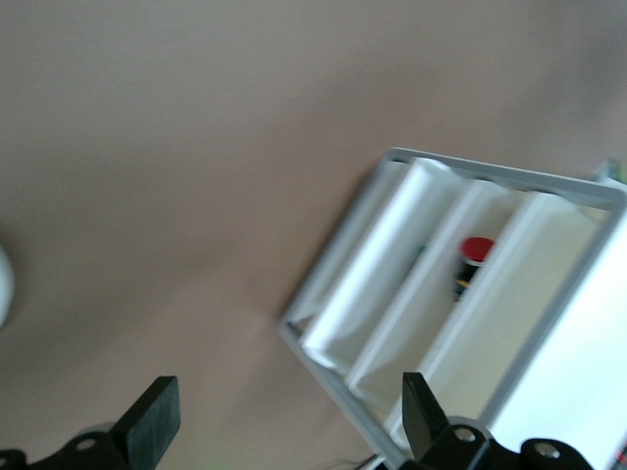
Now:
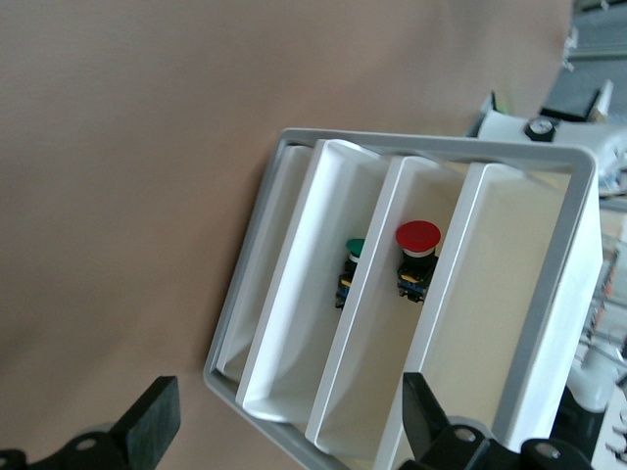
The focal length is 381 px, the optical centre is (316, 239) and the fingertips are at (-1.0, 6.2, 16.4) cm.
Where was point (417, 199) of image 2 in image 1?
[488, 219]
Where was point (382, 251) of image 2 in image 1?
[444, 256]
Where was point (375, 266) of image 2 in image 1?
[434, 268]
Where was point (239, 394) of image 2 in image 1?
[302, 337]
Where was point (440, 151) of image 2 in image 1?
[510, 179]
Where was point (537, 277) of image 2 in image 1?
[555, 293]
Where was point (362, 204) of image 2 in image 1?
[440, 217]
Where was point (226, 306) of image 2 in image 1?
[309, 277]
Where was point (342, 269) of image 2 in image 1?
[409, 271]
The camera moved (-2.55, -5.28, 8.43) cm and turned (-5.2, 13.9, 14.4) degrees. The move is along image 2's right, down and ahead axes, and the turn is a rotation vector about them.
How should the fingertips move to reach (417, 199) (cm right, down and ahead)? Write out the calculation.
In image 1: (488, 219)
Lens distortion: small
Without the rotation = (488, 219) rotated by (5.2, -13.9, -14.4) degrees = (375, 158)
Disparity in x = 375 − 417 = -42 px
Pixels from centre = 375 − 316 = 59 px
Depth = (focal length × move right − pixels from centre × move ahead) ÷ disparity = (381 × (-2.55) − 59 × 8.43) ÷ (-42) = (-971.55 − 497.37) ÷ (-42) = -1468.92 ÷ (-42) = 35.0 cm
Right of the camera = (x − centre x) × depth ÷ focal length = (417 − 316) × 35.0 ÷ 381 = 9.3 cm
Down from the camera = (y − centre y) × depth ÷ focal length = (199 − 239) × 35.0 ÷ 381 = -3.7 cm
From the fingertips = (right, down, depth) − fingertips = (9.3, -3.7, 35.0) − (-1.0, 6.2, 16.4) = (10.3, -9.9, 18.6) cm
Between the fingers? no
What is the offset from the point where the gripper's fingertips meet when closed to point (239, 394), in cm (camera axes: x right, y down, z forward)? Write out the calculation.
In image 1: (302, 337)
Lens distortion: small
Without the rotation = (302, 337) rotated by (5.2, -13.9, -14.4) degrees = (230, 316)
Disparity in y = 316 − 394 = -78 px
Pixels from centre = 316 − 239 = 77 px
Depth = (focal length × move down − pixels from centre × move ahead) ÷ disparity = (381 × (-5.28) − 77 × 8.43) ÷ (-78) = (-2011.68 − 649.11) ÷ (-78) = -2660.79 ÷ (-78) = 34.1 cm
Right of the camera = (x − centre x) × depth ÷ focal length = (239 − 316) × 34.1 ÷ 381 = -6.9 cm
Down from the camera = (y − centre y) × depth ÷ focal length = (394 − 239) × 34.1 ÷ 381 = 13.9 cm
From the fingertips = (right, down, depth) − fingertips = (-6.9, 13.9, 34.1) − (-1.0, 6.2, 16.4) = (-5.9, 7.7, 17.7) cm
Between the fingers? no
